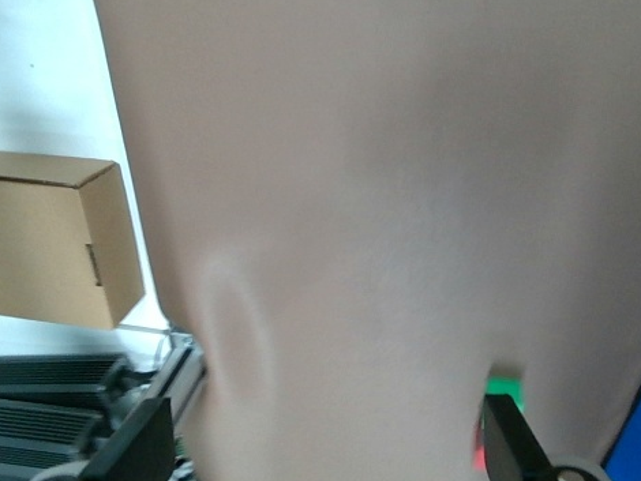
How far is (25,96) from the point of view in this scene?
49.3 cm

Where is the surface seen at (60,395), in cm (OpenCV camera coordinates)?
(-28.4, 17.0, 61.2)

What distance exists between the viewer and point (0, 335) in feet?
2.208

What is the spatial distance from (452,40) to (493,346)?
30.9 centimetres

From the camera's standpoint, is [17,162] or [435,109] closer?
[435,109]

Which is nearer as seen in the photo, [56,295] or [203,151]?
[203,151]

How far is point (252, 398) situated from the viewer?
2.115 ft

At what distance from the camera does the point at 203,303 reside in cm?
58.2

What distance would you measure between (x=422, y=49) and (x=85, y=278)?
0.369m

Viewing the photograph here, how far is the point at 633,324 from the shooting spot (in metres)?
0.488

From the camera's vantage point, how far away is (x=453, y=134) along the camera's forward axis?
0.434 meters

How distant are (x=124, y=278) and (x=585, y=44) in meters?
0.470

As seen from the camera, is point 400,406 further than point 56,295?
Yes

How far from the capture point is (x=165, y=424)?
152 mm

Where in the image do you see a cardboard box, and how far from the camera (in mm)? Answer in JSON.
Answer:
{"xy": [21, 230], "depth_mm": 501}

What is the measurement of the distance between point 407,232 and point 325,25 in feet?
0.646

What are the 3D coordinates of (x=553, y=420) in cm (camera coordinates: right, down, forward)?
(25.6, 19.8, 56.8)

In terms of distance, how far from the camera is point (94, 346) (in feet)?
2.135

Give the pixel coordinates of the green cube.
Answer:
[505,389]
